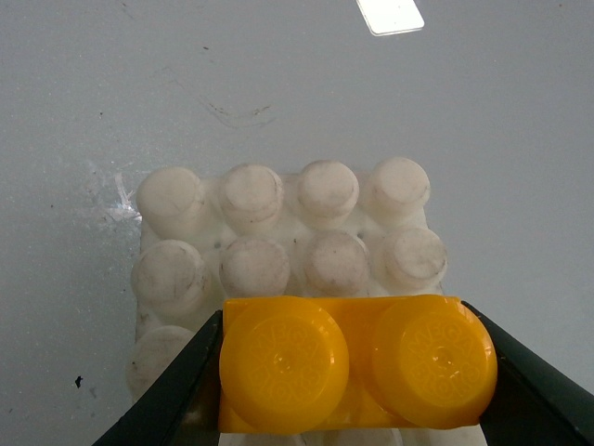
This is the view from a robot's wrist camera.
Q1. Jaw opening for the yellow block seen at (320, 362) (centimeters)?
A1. Approximately 2.8 centimeters.

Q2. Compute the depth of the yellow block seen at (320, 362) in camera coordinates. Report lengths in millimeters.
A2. Approximately 71 millimeters.

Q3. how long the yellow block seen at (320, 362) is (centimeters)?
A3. Approximately 5.5 centimeters.

